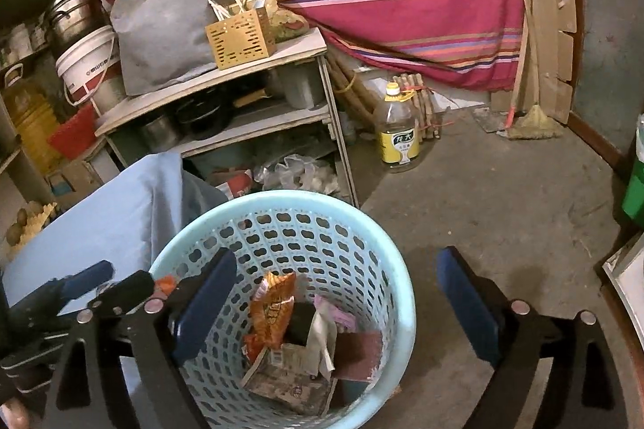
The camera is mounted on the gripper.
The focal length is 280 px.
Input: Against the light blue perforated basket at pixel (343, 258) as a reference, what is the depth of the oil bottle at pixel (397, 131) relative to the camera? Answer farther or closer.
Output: farther
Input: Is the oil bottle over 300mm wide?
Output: no
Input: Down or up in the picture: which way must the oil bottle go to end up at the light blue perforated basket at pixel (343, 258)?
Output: down
